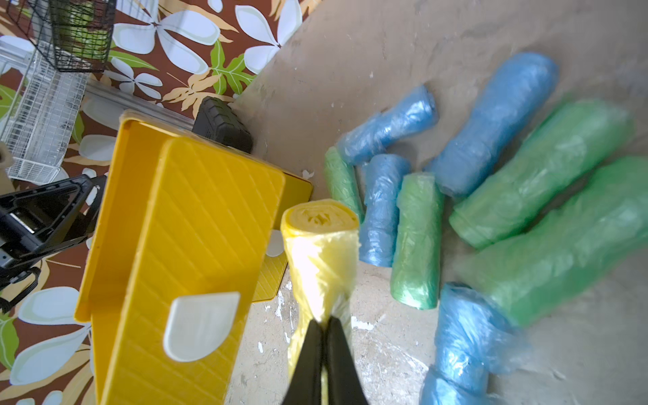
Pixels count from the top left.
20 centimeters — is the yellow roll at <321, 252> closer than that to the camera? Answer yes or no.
Yes
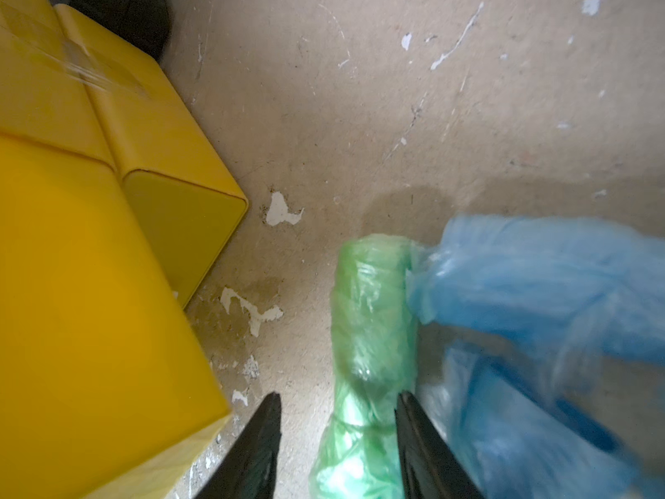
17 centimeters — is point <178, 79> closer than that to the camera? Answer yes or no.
No
